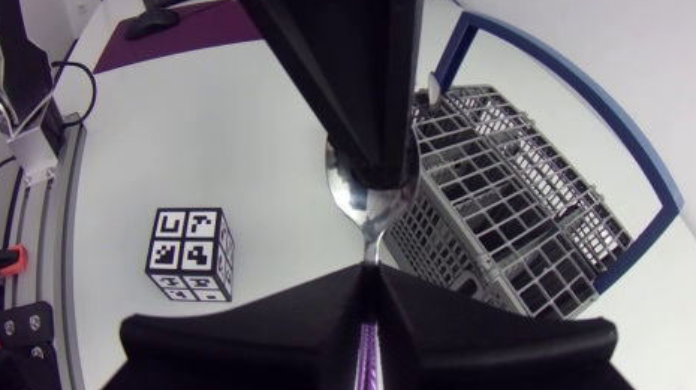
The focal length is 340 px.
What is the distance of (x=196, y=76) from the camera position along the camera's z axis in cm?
47.3

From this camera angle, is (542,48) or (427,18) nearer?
(542,48)

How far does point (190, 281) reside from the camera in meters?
0.239

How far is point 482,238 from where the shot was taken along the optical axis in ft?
0.687

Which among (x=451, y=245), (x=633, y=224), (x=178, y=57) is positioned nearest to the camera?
(x=451, y=245)

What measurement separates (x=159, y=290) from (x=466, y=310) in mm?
302

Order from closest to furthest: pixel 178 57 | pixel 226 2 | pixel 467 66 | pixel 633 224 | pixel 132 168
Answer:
1. pixel 132 168
2. pixel 633 224
3. pixel 178 57
4. pixel 467 66
5. pixel 226 2

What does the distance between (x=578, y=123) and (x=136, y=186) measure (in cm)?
70.6

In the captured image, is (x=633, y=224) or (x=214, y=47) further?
(x=214, y=47)

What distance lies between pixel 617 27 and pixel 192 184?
75.9 centimetres

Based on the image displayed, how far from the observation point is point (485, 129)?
0.903 feet

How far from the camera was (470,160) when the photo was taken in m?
0.243

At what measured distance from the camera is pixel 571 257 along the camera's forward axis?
194mm

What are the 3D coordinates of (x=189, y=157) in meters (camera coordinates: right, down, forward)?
(-0.189, -0.043, 0.373)

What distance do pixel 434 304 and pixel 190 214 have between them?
244mm

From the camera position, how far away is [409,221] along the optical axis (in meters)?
0.281

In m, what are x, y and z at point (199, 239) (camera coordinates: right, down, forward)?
(-0.116, 0.035, 0.247)

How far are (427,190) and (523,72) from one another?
543 millimetres

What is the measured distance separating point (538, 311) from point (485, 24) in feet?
0.663

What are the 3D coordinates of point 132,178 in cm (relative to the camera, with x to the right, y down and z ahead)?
(-25.6, -1.7, 34.5)

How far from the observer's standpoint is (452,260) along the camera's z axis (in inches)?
9.42

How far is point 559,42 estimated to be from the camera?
0.585 m

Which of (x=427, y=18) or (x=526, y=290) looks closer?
(x=526, y=290)
